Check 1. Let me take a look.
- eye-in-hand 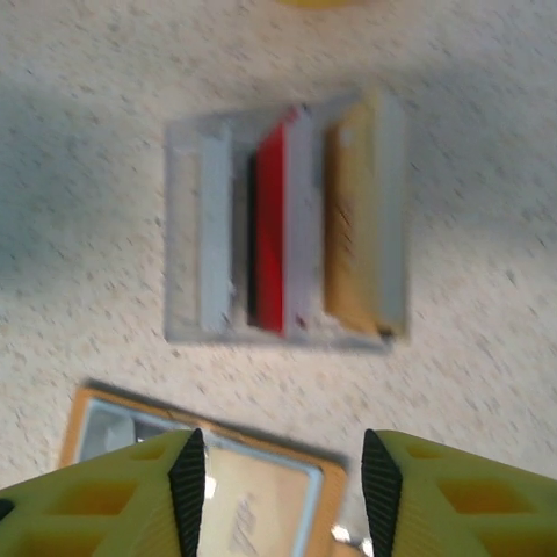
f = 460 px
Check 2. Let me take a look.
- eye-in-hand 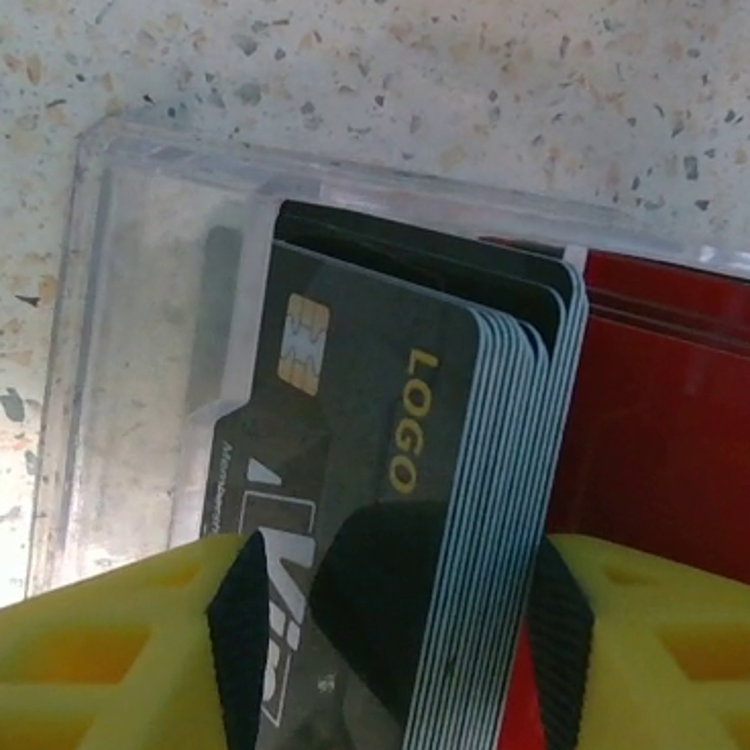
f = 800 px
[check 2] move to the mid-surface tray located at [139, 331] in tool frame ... Left: 1.5 inches, up: 0.4 inches and forward: 1.5 inches
